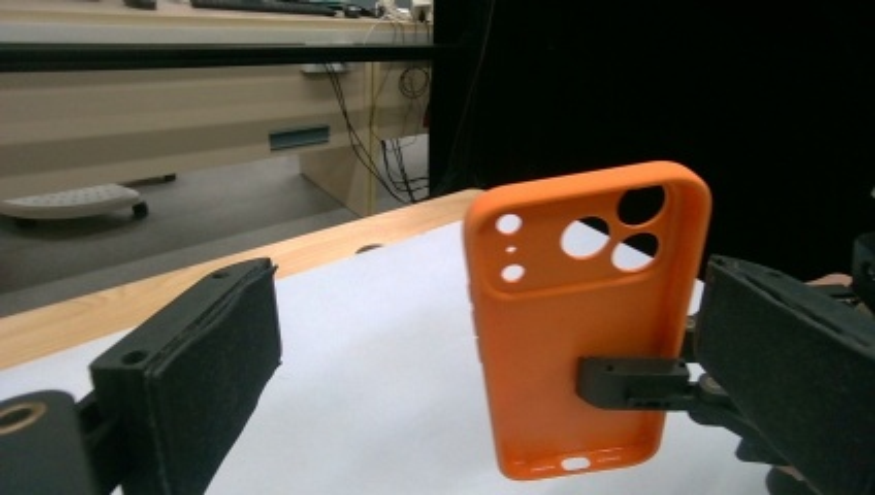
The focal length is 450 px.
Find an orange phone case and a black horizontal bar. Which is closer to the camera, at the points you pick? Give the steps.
Orange phone case: pixel (572, 300), depth ≈ 16.1 cm
Black horizontal bar: pixel (25, 56), depth ≈ 76.1 cm
Compare the depths: 16.1 < 76.1
Closer to the camera: orange phone case
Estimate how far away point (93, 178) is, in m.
1.205
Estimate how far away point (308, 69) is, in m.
1.426
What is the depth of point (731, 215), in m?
1.140
